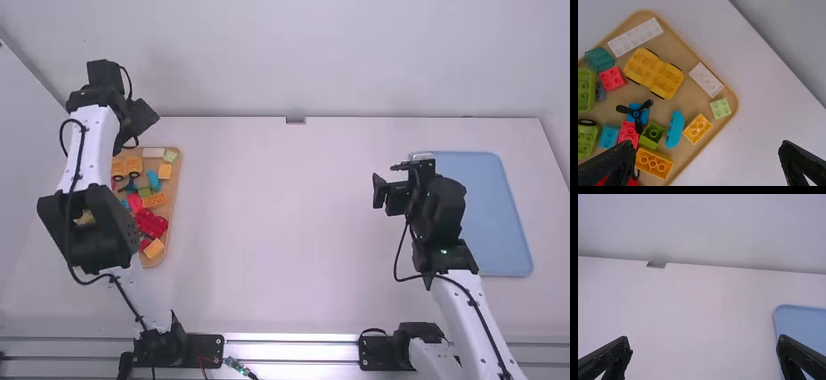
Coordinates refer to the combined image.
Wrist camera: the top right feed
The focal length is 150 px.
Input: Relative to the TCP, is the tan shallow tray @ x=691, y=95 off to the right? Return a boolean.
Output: False
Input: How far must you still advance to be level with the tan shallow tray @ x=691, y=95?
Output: 19 centimeters.
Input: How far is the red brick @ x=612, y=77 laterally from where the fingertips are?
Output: 16 centimeters to the left.
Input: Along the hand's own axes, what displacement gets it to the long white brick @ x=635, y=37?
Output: 13 centimeters to the left / 5 centimeters up / 22 centimeters forward.
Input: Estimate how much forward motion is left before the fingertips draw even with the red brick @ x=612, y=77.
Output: 17 centimeters.
